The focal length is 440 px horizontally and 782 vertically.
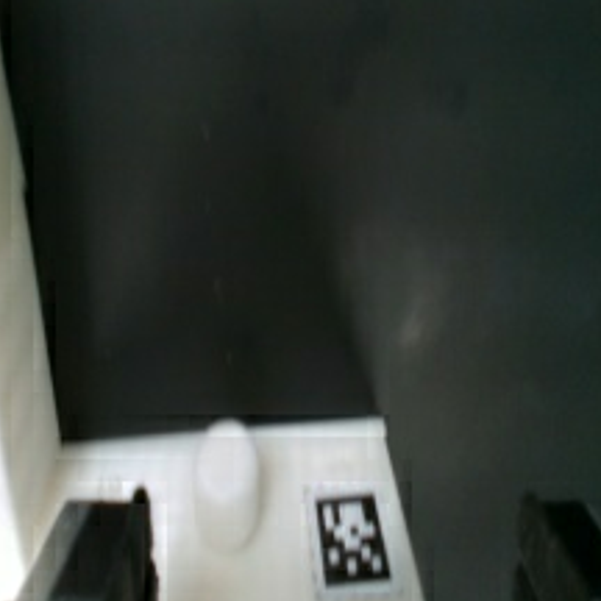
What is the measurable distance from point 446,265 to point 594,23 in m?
0.06

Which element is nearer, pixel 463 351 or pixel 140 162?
pixel 140 162

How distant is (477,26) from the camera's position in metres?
0.13

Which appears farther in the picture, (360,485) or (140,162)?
(360,485)

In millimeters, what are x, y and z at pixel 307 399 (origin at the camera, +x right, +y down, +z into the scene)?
(3, 20, 159)

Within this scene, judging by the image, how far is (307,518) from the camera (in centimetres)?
15.2

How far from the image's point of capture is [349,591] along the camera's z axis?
14.1 cm

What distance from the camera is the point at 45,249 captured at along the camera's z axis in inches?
5.23

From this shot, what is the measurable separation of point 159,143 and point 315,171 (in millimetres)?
46

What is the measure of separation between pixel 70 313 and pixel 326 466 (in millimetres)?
90

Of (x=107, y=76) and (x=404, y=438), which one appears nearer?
(x=107, y=76)

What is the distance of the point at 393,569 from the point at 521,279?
7.3 centimetres

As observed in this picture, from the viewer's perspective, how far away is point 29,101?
0.396 ft

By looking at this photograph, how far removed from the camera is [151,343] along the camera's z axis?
0.478 feet

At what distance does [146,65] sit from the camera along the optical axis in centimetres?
12.2

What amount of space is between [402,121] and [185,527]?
0.10 meters

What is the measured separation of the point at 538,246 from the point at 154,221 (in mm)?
129

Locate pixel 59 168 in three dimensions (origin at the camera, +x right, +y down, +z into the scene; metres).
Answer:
(-0.069, -0.021, 0.127)

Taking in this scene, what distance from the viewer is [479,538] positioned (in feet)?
0.62

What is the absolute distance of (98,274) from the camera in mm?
137

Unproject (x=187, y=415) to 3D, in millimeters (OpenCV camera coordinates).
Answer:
(-40, 23, 155)
